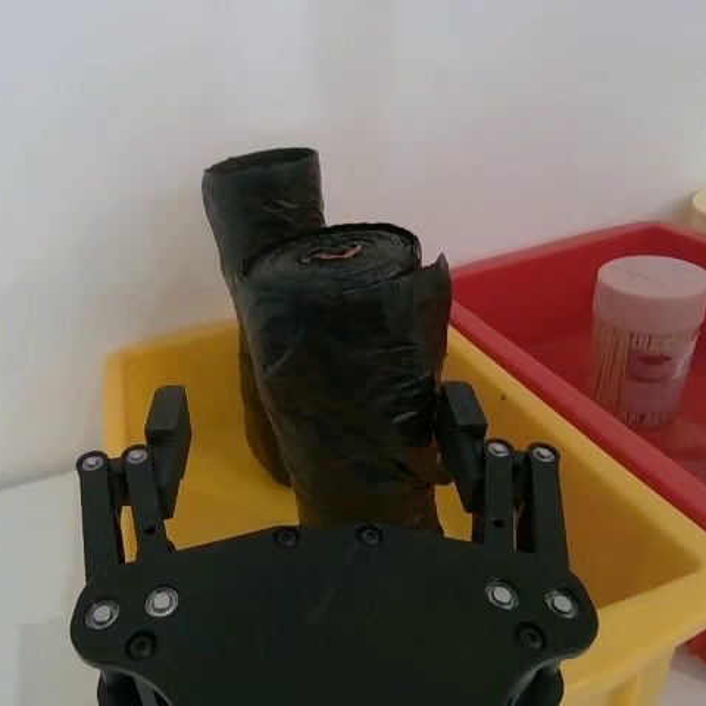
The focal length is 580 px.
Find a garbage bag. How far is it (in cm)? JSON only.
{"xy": [343, 309], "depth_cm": 14.3}
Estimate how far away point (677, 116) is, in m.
0.38
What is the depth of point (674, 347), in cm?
30.2
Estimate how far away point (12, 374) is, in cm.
36.2
